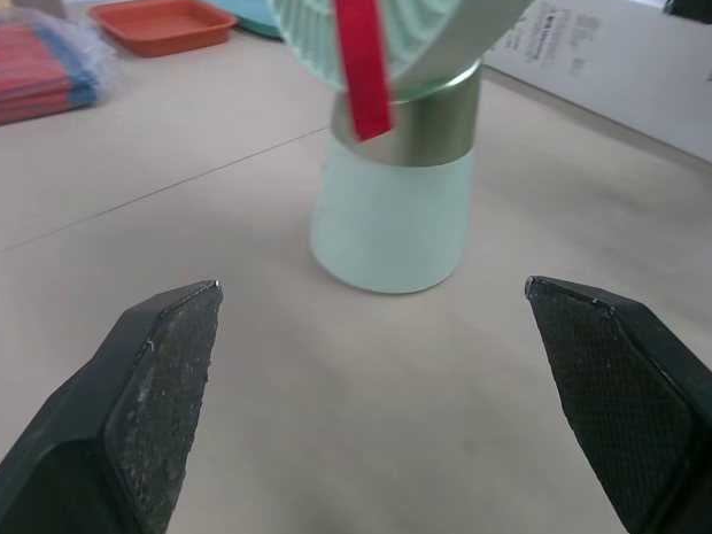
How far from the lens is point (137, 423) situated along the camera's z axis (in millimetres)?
61

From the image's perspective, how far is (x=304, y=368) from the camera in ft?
0.60

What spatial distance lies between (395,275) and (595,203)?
158 mm

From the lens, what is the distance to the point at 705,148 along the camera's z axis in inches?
13.56

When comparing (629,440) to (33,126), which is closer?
(629,440)

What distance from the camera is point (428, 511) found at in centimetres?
14.3

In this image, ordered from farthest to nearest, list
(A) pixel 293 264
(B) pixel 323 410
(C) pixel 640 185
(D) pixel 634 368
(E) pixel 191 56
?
(E) pixel 191 56 > (C) pixel 640 185 > (A) pixel 293 264 > (B) pixel 323 410 > (D) pixel 634 368

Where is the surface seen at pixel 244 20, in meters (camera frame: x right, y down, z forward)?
(-0.118, -0.260, 0.474)

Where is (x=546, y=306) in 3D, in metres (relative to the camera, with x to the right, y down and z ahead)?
(0.040, 0.008, 0.095)

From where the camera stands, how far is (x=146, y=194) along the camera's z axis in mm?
266

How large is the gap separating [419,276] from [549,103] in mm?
278

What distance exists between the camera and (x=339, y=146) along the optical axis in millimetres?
197

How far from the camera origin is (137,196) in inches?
10.36

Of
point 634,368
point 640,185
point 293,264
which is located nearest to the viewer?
point 634,368

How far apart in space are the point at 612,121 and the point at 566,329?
376 millimetres

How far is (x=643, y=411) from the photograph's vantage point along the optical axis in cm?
6.6

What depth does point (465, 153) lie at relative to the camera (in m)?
0.20

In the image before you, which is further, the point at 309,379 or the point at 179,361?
the point at 309,379

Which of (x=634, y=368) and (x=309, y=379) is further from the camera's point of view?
(x=309, y=379)

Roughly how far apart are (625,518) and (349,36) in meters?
0.12

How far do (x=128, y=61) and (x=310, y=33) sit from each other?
1.136 feet

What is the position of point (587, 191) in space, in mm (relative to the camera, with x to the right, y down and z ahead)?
(152, -50, 298)

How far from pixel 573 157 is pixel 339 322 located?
237mm
